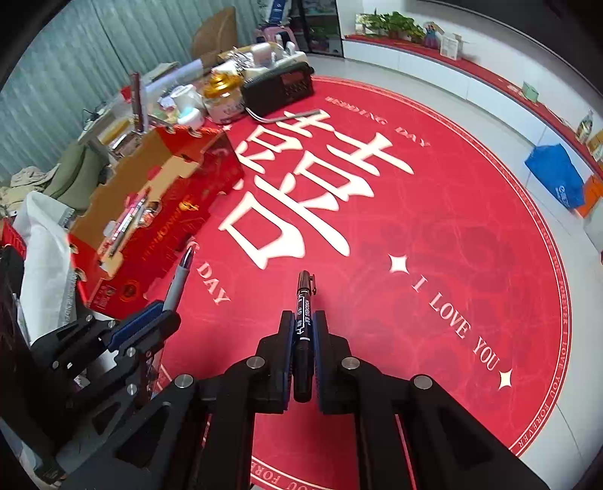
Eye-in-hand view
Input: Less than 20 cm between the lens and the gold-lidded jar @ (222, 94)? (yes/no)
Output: No.
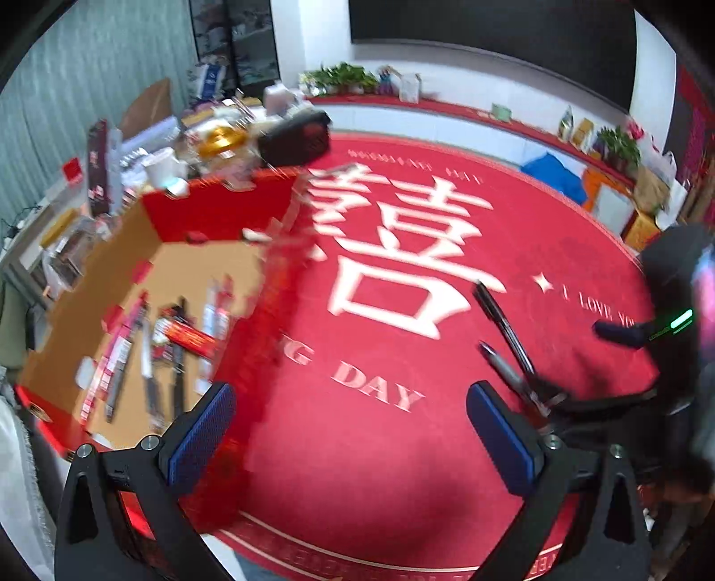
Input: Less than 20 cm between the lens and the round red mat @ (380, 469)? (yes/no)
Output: Yes.
